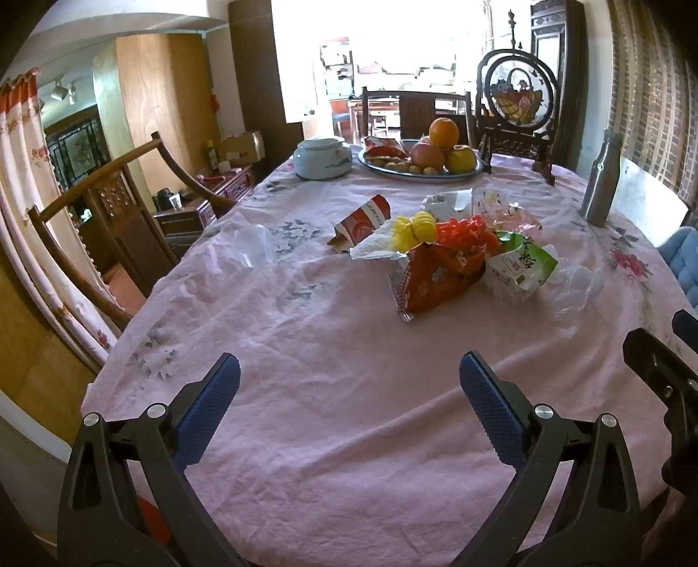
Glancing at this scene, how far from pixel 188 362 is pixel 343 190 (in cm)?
40.8

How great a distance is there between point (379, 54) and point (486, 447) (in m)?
5.323

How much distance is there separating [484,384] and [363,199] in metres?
0.422

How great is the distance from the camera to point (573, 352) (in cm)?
19.5

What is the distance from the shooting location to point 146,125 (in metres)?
1.210

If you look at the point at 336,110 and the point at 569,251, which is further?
the point at 336,110

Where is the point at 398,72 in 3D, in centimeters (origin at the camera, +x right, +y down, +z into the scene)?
(87.4, -367.2, 368.7)

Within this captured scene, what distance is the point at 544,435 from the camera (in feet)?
0.163

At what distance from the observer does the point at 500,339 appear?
8.96 inches

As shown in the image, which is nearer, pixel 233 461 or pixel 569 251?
pixel 233 461

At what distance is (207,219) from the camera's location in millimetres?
1543

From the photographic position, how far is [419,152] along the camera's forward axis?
1.724ft

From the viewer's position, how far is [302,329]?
0.838 feet

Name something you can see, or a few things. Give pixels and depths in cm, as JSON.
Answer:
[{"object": "pink floral tablecloth", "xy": [306, 332], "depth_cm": 25.2}]

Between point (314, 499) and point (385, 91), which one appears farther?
point (385, 91)

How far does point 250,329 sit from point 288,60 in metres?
2.664

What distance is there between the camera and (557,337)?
21.0 cm

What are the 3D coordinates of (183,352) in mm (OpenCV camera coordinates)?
(-170, 76, 230)
